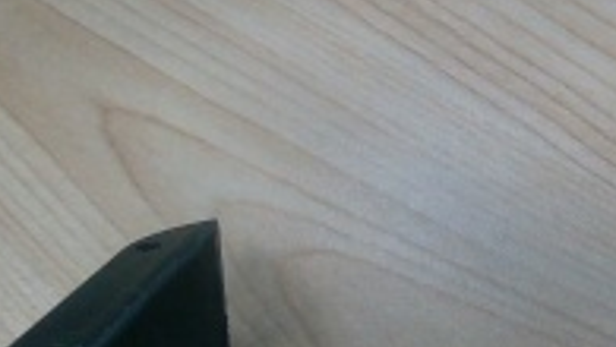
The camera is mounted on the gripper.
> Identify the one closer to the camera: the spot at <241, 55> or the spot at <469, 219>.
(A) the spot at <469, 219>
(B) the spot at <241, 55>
A
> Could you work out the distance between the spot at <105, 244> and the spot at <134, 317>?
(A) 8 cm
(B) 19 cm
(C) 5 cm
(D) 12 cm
C
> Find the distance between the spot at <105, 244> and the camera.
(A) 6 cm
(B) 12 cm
B
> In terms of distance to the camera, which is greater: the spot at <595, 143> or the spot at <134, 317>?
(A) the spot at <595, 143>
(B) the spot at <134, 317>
A
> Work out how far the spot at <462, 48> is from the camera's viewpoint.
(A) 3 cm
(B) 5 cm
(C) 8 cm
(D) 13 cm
D
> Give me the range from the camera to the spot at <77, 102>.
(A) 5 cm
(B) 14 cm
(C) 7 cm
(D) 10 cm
B
